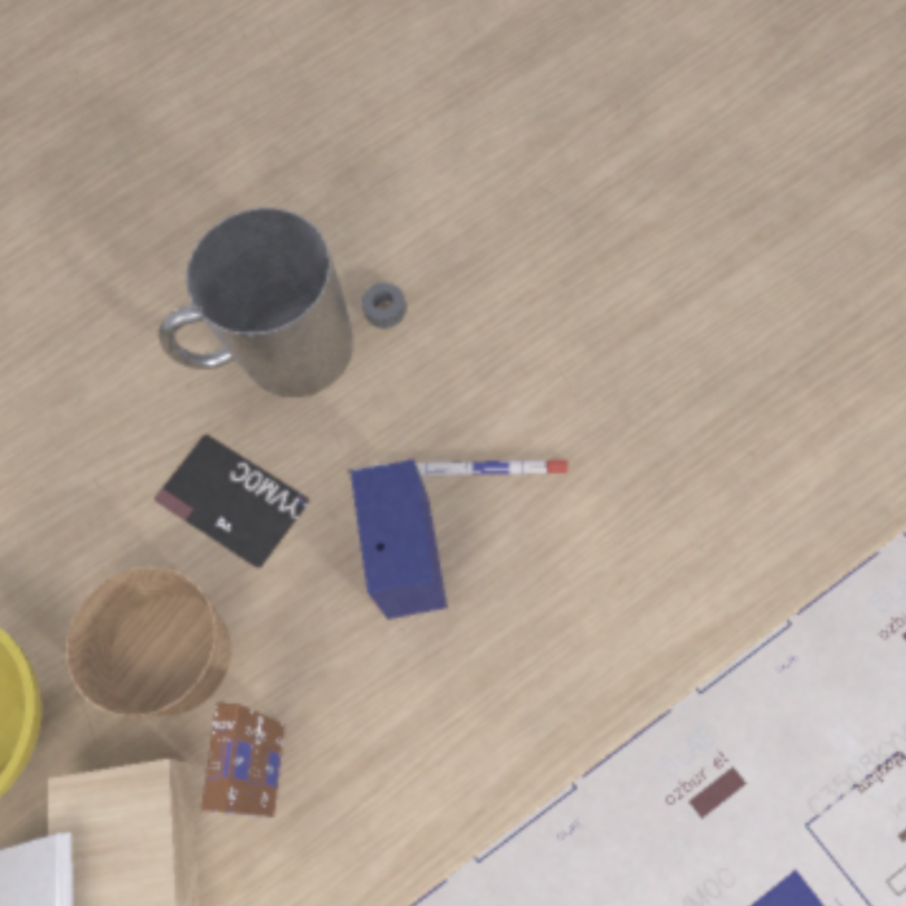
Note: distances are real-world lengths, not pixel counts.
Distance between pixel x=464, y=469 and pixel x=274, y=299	176mm
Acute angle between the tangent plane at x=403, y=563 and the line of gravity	90 deg
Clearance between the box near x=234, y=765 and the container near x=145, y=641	30mm
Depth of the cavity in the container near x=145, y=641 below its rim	41mm
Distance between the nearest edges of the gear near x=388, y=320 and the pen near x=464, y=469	97mm
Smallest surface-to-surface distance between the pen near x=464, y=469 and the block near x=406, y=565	14mm
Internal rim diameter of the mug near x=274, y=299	81mm
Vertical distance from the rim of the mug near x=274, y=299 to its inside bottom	81mm
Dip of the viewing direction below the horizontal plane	66 deg
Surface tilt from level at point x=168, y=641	0 deg
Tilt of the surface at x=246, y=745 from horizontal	90 deg
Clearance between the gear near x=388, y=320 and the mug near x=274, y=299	11mm
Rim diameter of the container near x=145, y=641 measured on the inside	82mm
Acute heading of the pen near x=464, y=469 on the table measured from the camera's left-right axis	1 deg
